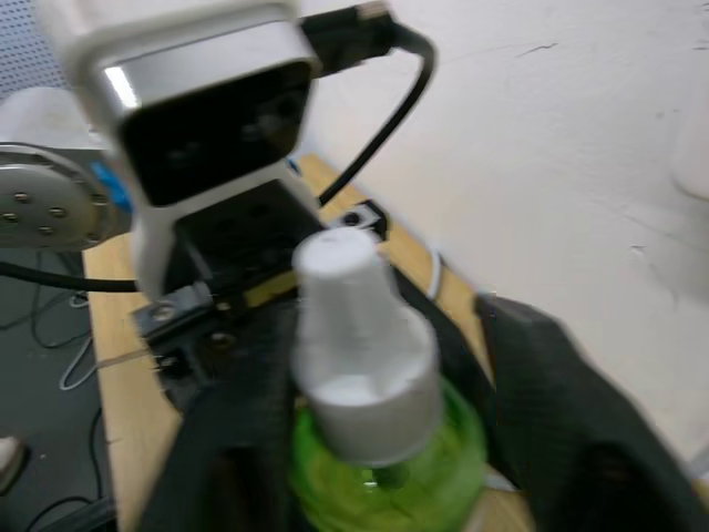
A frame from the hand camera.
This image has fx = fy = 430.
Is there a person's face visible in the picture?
No, no face can be seen.
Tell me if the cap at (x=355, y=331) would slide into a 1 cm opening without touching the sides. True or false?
False
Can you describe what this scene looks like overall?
A bottle with a white top and a green lower part is close to the camera, between dark gripper fingers. Behind it are a white and black device with a cable plugged in and part of a robot arm, near a light wooden surface. A pale wall fills the right side, and loose cables lie on the grey floor to the left.
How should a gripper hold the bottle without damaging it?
Hold it around its body with gentle, even pressure, and keep it upright.
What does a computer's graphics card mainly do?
It renders images for the display.
